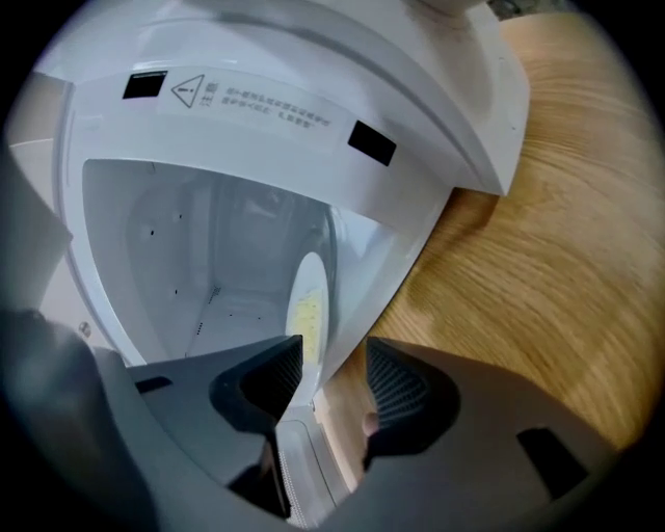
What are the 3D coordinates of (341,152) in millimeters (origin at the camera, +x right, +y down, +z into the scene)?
(3, -43, 54)

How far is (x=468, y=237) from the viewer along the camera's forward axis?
0.07m

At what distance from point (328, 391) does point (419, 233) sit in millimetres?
218

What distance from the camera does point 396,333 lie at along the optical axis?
0.11m

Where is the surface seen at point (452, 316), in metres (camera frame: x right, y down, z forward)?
(0.070, 0.031, 0.076)

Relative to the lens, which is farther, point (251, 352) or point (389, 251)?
point (389, 251)

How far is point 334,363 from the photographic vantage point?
5.72 inches

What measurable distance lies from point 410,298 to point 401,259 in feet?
0.11

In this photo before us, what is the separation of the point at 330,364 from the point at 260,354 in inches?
4.17

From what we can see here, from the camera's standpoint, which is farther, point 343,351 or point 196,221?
point 196,221

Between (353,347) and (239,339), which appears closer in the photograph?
(353,347)

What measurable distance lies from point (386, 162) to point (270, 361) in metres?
0.10

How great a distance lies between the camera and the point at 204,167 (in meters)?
0.04

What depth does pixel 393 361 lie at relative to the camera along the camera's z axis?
0.215ft

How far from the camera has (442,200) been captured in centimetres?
8.0

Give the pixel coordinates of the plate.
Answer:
(310, 313)

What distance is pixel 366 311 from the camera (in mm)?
112

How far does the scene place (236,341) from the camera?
0.829 ft
